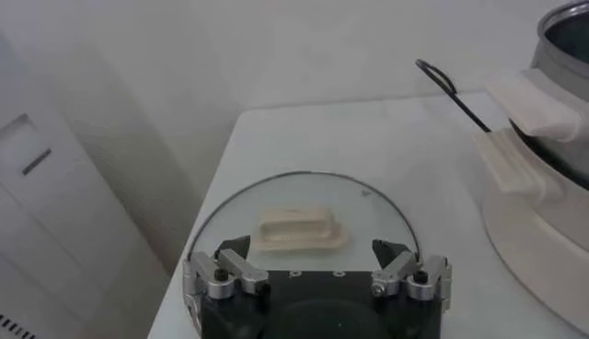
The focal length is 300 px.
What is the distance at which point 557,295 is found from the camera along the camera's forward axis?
10.11 inches

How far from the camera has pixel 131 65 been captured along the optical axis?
58.7cm

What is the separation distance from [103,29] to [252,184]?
1.340ft

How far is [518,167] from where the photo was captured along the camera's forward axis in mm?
246

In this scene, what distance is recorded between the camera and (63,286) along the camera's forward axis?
495 millimetres

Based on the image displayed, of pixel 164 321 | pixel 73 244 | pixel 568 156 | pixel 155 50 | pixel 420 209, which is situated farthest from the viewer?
pixel 155 50

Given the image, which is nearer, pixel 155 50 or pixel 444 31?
pixel 444 31

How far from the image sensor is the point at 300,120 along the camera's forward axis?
1.921 feet

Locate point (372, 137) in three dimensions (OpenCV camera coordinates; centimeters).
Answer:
(13.0, -5.7, 51.9)

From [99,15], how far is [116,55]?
0.071 metres

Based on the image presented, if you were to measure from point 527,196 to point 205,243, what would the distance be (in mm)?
340

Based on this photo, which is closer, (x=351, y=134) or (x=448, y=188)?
(x=448, y=188)

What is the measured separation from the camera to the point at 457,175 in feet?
1.400

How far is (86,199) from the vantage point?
55.0 cm

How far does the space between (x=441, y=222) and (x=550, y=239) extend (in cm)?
12.5

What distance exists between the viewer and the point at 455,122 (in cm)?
52.6

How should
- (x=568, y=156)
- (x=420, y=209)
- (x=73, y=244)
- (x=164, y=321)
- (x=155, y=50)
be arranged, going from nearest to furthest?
1. (x=568, y=156)
2. (x=164, y=321)
3. (x=420, y=209)
4. (x=73, y=244)
5. (x=155, y=50)

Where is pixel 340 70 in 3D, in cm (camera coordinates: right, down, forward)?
(8.6, -19.2, 57.9)

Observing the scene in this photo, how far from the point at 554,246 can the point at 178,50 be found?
0.612 metres

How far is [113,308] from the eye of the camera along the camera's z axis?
602 mm

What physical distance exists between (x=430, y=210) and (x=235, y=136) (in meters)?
0.357

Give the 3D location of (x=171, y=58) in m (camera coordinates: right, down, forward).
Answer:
(-0.239, -0.215, 0.577)

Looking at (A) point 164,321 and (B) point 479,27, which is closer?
(A) point 164,321
